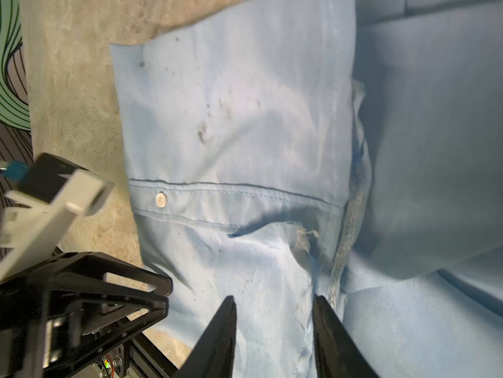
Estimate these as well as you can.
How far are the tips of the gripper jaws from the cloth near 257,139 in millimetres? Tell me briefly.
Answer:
Roughly 85 millimeters.
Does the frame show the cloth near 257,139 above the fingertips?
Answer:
Yes.
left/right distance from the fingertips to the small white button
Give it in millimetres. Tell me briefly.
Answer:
For the small white button: 93 millimeters to the left.
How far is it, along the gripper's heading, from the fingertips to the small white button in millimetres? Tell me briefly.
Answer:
I'd say 96 millimeters.
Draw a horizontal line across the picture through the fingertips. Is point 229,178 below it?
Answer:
No.
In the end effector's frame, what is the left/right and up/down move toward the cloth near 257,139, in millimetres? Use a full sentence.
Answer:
Move the gripper 8 millimeters to the left and 53 millimeters up.
